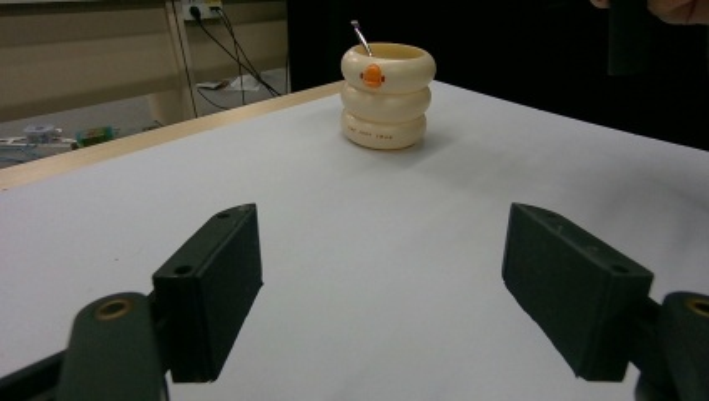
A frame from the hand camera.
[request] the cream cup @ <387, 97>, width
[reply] 9.6 cm
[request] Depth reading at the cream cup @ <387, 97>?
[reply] 37.5 cm
